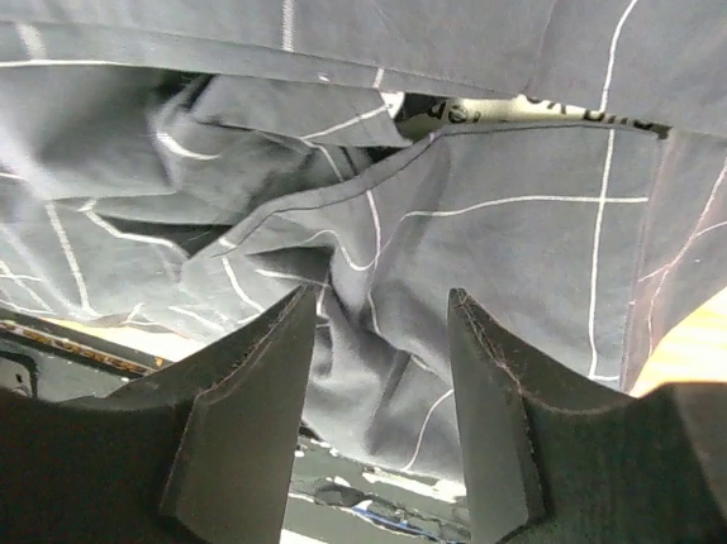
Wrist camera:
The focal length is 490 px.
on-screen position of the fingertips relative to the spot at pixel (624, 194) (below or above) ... below
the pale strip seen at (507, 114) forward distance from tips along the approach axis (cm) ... 7.5
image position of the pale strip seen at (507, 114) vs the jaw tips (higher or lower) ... higher
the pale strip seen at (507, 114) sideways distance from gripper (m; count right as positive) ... 0.046
